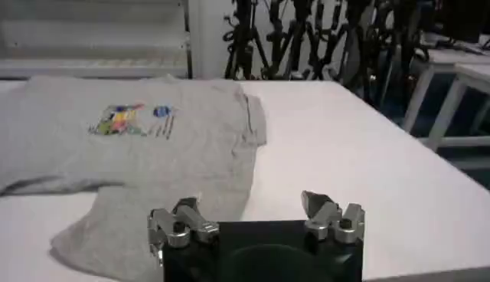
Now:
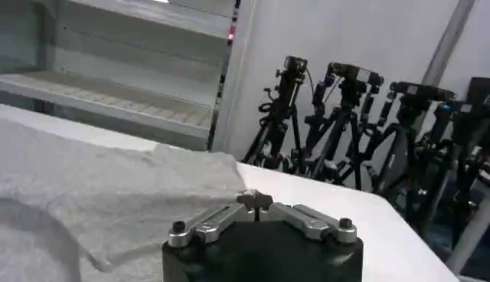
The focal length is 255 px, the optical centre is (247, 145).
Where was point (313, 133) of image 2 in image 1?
[276, 49]
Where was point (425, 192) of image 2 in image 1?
[375, 77]
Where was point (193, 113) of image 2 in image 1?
[166, 57]
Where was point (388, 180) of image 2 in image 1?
[346, 76]
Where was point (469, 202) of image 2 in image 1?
[409, 77]
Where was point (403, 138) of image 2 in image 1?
[353, 36]
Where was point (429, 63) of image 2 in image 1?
out of view
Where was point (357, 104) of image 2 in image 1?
[310, 13]
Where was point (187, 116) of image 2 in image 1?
[162, 61]
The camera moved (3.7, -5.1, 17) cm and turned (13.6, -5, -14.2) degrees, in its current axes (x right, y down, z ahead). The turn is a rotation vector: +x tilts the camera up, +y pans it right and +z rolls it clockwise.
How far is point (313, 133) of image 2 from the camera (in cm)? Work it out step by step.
Same point in image 1: (276, 49)
Lens distortion: small
Without the rotation = (276, 49) rotated by (-13.6, 5, 14.2) degrees = (311, 124)
Disparity in y = 124 - 133 = -9 px, too small to triangulate
Depth ~ 105.9 cm
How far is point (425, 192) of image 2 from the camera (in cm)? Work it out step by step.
Same point in image 1: (375, 77)
Lens distortion: small
Without the rotation = (375, 77) rotated by (-13.6, 5, 14.2) degrees = (407, 174)
Disparity in x = 407 - 425 = -18 px
Pixels from centre = 407 - 247 = 160 px
Depth = (focal length * move right - pixels from centre * move ahead) / disparity = (255 * 3.7 - 160 * 17) / (-18) = (943.5 - 2720) / (-18) = -1776.5 / (-18) = 98.7 cm
